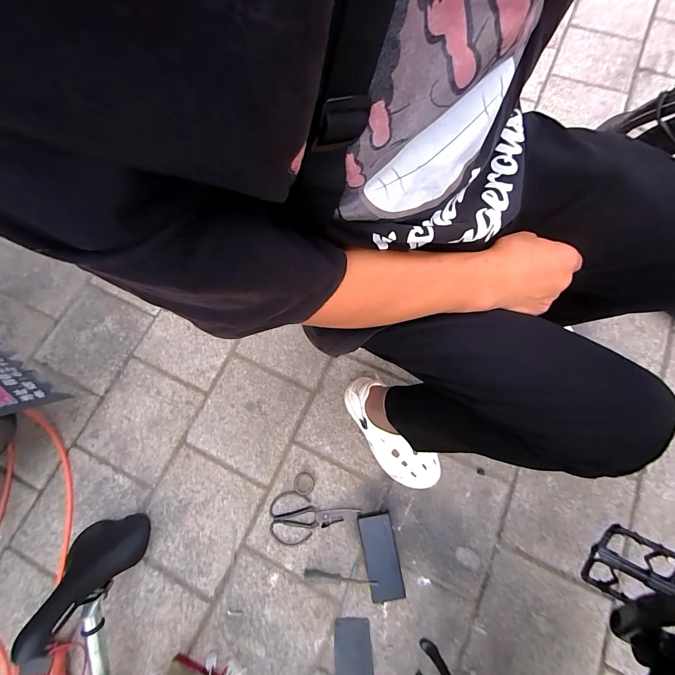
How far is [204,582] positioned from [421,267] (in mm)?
808

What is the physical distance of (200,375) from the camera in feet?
2.793

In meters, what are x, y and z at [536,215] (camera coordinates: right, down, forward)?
(0.246, -0.151, 0.400)

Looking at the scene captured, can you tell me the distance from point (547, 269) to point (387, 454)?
49.9cm

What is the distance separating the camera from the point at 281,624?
2.247ft

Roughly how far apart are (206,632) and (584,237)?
98.0 centimetres

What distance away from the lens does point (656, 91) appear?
988 mm

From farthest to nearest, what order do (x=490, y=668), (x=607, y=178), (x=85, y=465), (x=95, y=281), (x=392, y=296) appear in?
(x=95, y=281) > (x=85, y=465) > (x=490, y=668) > (x=607, y=178) > (x=392, y=296)

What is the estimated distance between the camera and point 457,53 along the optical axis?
0.194 metres

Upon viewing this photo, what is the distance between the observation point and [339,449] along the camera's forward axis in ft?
2.547

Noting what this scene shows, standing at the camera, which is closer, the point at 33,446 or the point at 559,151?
the point at 559,151

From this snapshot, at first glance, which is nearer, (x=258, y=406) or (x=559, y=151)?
(x=559, y=151)

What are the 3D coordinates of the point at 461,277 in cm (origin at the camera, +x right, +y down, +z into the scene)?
(13.1, -6.3, 34.3)

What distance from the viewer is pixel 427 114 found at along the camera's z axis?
0.215m

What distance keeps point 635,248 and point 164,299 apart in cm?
48.9

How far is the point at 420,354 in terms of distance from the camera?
0.394 metres

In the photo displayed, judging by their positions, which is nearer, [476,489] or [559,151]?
[559,151]

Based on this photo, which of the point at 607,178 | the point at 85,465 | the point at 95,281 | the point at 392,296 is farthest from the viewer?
the point at 95,281

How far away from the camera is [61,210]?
122 millimetres

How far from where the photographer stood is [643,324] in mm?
827

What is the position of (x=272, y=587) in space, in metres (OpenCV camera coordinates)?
(-0.140, 0.540, 0.699)

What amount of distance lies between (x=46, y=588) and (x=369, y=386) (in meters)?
0.843

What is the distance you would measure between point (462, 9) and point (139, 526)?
3.083 ft
